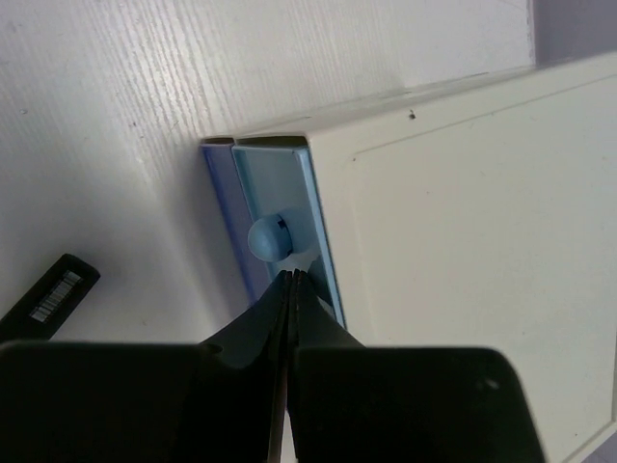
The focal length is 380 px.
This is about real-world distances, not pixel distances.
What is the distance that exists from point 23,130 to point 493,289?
25.0 cm

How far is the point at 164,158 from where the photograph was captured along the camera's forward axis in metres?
0.24

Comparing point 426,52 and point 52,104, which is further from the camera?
point 426,52

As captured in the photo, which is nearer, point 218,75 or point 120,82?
point 120,82

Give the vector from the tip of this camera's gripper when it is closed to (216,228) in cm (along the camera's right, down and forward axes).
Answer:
(-5.7, -2.3, 11.2)

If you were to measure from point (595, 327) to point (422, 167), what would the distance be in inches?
6.39

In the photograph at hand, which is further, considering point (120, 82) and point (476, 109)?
point (120, 82)

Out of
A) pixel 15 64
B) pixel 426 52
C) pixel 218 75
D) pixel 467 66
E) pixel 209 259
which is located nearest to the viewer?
pixel 15 64

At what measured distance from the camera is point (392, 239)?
12.8 centimetres

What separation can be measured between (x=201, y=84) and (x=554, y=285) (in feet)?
0.75

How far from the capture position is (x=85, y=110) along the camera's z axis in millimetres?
213

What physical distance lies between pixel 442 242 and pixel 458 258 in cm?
1.2

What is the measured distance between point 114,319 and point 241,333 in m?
0.20

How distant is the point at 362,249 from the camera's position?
0.12 meters

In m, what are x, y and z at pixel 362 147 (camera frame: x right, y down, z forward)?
(0.016, -0.027, 0.115)

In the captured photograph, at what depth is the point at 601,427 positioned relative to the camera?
23.7cm

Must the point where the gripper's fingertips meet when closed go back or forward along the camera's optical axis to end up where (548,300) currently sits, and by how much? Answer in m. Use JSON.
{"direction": "forward", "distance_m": 0.030}

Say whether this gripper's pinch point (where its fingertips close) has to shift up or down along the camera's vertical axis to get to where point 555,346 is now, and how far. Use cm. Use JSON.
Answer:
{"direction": "down", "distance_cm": 4.0}

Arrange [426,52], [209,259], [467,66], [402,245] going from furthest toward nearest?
[467,66]
[426,52]
[209,259]
[402,245]

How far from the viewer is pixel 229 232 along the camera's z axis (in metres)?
0.27

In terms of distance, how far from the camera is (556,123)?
0.509 feet

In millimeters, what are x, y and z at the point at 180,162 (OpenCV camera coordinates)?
(-82, -48, 241)

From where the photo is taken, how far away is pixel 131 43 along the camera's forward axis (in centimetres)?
21.6

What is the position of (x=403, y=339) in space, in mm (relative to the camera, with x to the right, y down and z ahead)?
(35, 38, 140)

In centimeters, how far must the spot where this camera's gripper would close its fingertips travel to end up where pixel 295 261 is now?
0.7

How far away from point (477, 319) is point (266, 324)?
0.11m

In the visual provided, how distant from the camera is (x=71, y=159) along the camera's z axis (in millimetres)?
215
